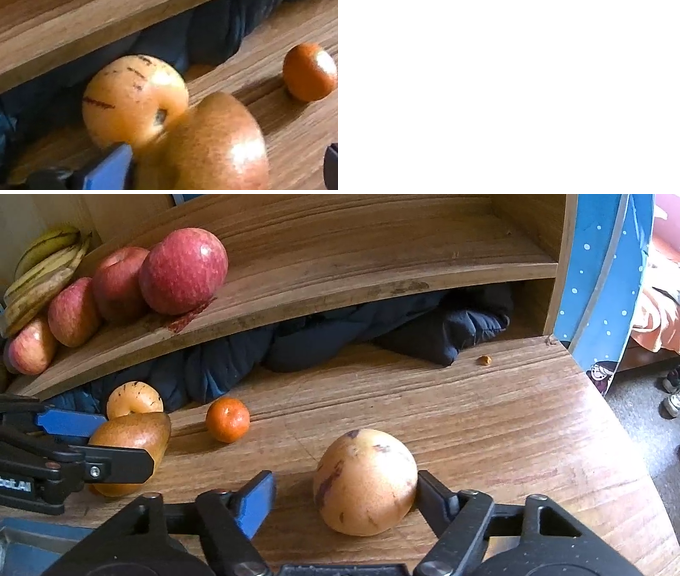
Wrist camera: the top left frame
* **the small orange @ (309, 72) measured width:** 2.8 centimetres
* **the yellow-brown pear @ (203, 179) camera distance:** 13.5 centimetres
